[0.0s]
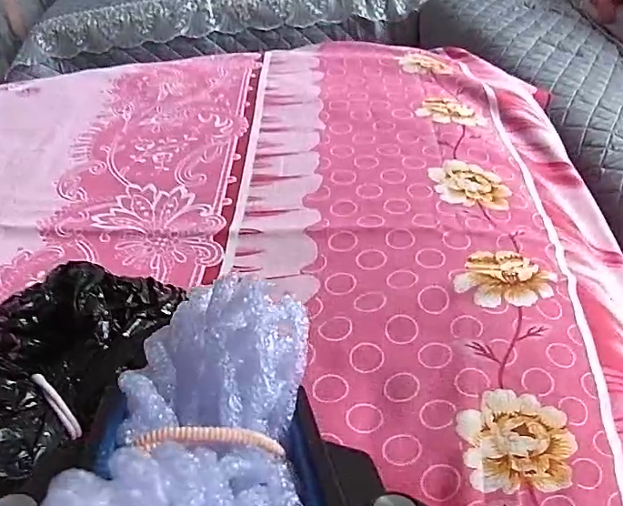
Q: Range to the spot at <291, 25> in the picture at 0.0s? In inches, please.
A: Around 46.6 inches
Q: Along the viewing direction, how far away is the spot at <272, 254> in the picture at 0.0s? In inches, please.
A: Around 11.5 inches
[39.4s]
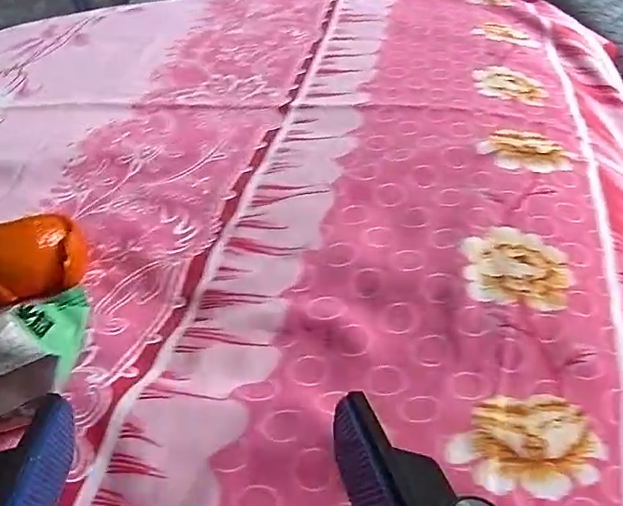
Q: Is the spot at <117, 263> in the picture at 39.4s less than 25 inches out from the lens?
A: Yes
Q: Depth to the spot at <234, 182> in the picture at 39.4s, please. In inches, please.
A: Around 11.7 inches
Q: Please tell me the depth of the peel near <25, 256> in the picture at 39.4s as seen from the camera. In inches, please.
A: Around 9.5 inches
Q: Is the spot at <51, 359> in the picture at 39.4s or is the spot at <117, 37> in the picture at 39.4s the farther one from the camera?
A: The spot at <117, 37> in the picture at 39.4s
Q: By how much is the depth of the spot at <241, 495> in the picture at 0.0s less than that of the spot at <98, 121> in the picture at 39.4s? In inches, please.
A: 11.2 inches
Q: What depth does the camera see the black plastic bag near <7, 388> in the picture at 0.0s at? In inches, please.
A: Around 6.7 inches
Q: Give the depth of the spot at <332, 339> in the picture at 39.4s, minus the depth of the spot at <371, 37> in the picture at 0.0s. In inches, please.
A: -39.6 inches
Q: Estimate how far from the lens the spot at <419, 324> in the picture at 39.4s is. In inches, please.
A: Around 8.3 inches
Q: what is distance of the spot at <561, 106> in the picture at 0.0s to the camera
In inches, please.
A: Around 27.7 inches
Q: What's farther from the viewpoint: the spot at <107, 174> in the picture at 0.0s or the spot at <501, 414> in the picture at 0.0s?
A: The spot at <107, 174> in the picture at 0.0s
